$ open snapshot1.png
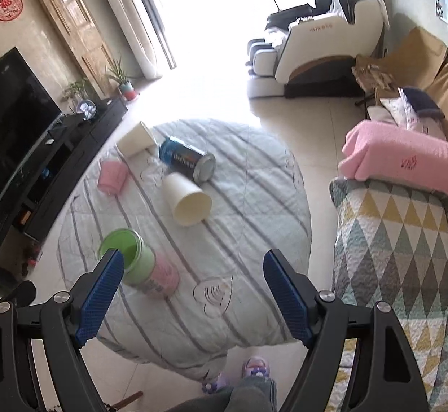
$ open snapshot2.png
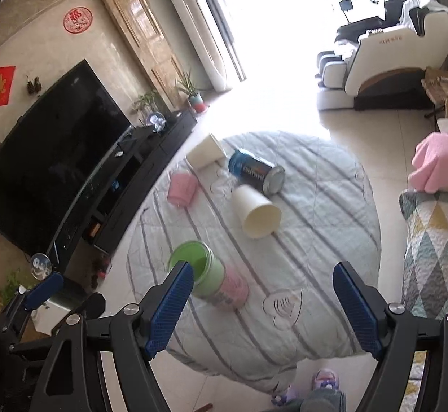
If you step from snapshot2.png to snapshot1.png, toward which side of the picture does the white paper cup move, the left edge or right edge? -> left edge
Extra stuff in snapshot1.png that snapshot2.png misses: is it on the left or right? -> right
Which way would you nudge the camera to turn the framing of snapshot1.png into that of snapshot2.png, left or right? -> left
